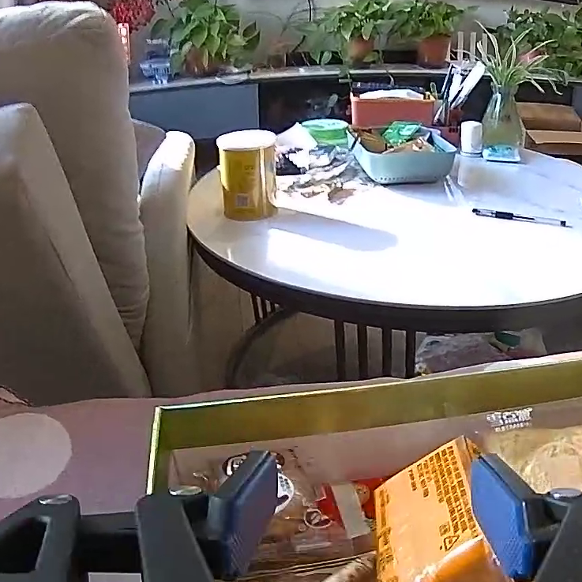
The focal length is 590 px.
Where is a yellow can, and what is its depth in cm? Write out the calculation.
Location: (246, 174)
Edges: (219, 177), (274, 174)
Span in pixels = sqrt((274 - 219)^2 + (177 - 174)^2) = 55 px
True span ≈ 8.1 cm
Depth = focal length * true span / span in pixels = 590 * 8.1 / 55 = 86.9 cm
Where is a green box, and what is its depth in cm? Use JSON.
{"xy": [292, 411], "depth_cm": 25.1}
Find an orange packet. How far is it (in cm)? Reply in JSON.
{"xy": [434, 534], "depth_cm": 19.0}
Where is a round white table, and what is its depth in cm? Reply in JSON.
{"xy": [418, 265], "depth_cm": 73.7}
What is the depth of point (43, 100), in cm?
37.6
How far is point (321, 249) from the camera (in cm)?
77.2
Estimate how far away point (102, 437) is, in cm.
31.9
